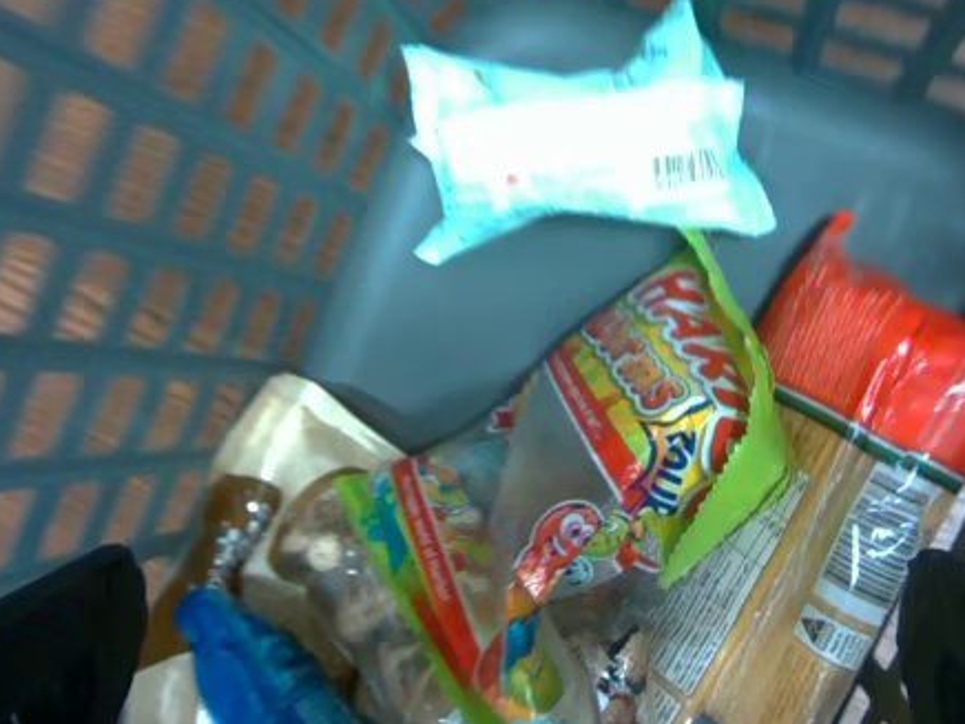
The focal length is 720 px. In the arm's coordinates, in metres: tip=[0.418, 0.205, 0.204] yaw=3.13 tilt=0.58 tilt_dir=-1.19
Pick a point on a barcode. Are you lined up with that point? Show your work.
Barcode: at (691, 167)
Spot straight below the gripper: (601, 487)
Error right in the image ≈ 0.025 m
Error up in the image ≈ 0.097 m
Image right, in the arm's axes = (cos(yaw), sin(yaw)) = (cos(3.13), sin(3.13)) = (-1.000, 0.012)
Image up, in the arm's axes = (-sin(yaw), cos(yaw)) = (-0.012, -1.000)
Move = error right · image right + error up · image up = 0.025 · (-1.000, 0.012) + 0.097 · (-0.012, -1.000) = (-0.026, -0.097) m
Target = tip + move = (0.418, 0.205) + (-0.026, -0.097) = (0.392, 0.108) m
Length of the move = √((-0.026)² + (-0.097)²) = 0.100 m
Lined up (within 0.02 m)? 0.100 ≥ 0.02, so no
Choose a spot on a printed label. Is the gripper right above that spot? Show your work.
Printed label: at (842, 576)
Spot straight below the gripper: (601, 487)
Error right in the image ≈ 0.065 m
Error up in the image ≈ -0.026 m
Image right, in the arm's axes = (cos(yaw), sin(yaw)) = (cos(3.13), sin(3.13)) = (-1.000, 0.012)
Image up, in the arm's axes = (-sin(yaw), cos(yaw)) = (-0.012, -1.000)
Move = error right · image right + error up · image up = 0.065 · (-1.000, 0.012) + (-0.026) · (-0.012, -1.000) = (-0.065, 0.027) m
Target = tip + move = (0.418, 0.205) + (-0.065, 0.027) = (0.353, 0.232) m
Length of the move = √((-0.065)² + 0.027²) = 0.070 m
Lined up (within 0.02 m)? 0.070 ≥ 0.02, so no
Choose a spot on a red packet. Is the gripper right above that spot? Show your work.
Red packet: at (908, 355)
Spot straight below the gripper: (601, 487)
Error right in the image ≈ 0.085 m
Error up in the image ≈ 0.037 m
Image right, in the arm's axes = (cos(yaw), sin(yaw)) = (cos(3.13), sin(3.13)) = (-1.000, 0.012)
Image up, in the arm's axes = (-sin(yaw), cos(yaw)) = (-0.012, -1.000)
Move = error right · image right + error up · image up = 0.085 · (-1.000, 0.012) + 0.037 · (-0.012, -1.000) = (-0.085, -0.036) m
Target = tip + move = (0.418, 0.205) + (-0.085, -0.036) = (0.333, 0.169) m
Length of the move = √((-0.085)² + (-0.036)²) = 0.092 m
Lined up (within 0.02 m)? 0.092 ≥ 0.02, so no
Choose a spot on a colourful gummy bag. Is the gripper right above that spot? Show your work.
Colourful gummy bag: at (654, 421)
Spot straight below the gripper: (601, 487)
Error right in the image ≈ 0.014 m
Error up in the image ≈ 0.018 m
Image right, in the arm's axes = (cos(yaw), sin(yaw)) = (cos(3.13), sin(3.13)) = (-1.000, 0.012)
Image up, in the arm's axes = (-sin(yaw), cos(yaw)) = (-0.012, -1.000)
Move = error right · image right + error up · image up = 0.014 · (-1.000, 0.012) + 0.018 · (-0.012, -1.000) = (-0.014, -0.018) m
Target = tip + move = (0.418, 0.205) + (-0.014, -0.018) = (0.404, 0.187) m
Length of the move = √((-0.014)² + (-0.018)²) = 0.023 m
Lined up (within 0.02 m)? 0.023 ≥ 0.02, so no
